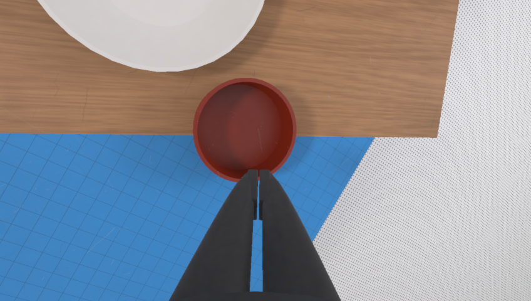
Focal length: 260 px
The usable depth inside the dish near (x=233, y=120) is 3 centimetres.
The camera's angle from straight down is 19°.
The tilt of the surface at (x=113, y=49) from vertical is 58°.
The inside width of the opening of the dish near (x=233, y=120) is 8 centimetres.
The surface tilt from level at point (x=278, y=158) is 88°.
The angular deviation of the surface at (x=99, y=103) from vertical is 90°.
